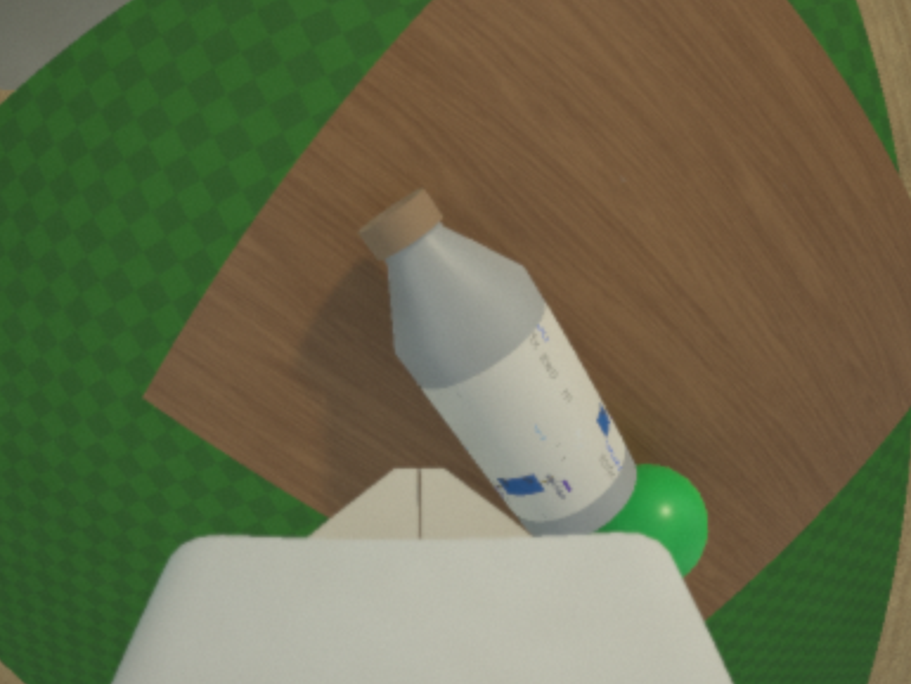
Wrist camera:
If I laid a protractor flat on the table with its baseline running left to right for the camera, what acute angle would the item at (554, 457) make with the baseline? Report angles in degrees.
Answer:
57
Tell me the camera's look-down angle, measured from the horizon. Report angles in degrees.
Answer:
70
